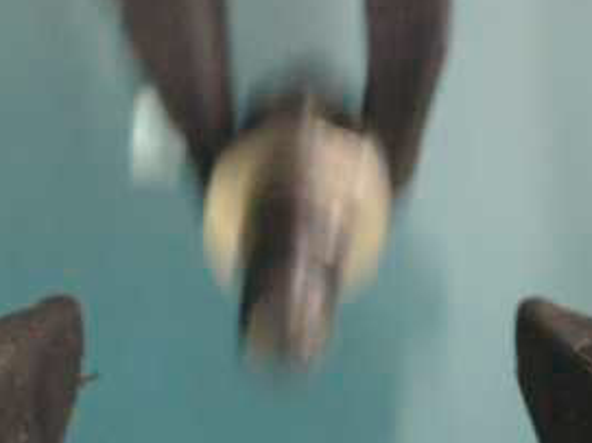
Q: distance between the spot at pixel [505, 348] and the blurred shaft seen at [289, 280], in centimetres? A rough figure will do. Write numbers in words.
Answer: Eleven centimetres.
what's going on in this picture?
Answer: it's a blurry close-up of a rounded object with a dark stubby bar across it and two dark prongs reaching down to it, with gripper tips poking in at the lower corners.
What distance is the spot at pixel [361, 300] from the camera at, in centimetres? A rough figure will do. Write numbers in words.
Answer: Twenty-six centimetres.
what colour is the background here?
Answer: it's a blue-green teal that gets paler and greyer toward the right.
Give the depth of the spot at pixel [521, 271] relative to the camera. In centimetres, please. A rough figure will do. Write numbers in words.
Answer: Twenty-seven centimetres.
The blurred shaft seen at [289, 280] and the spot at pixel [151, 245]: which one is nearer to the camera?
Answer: The blurred shaft seen at [289, 280].
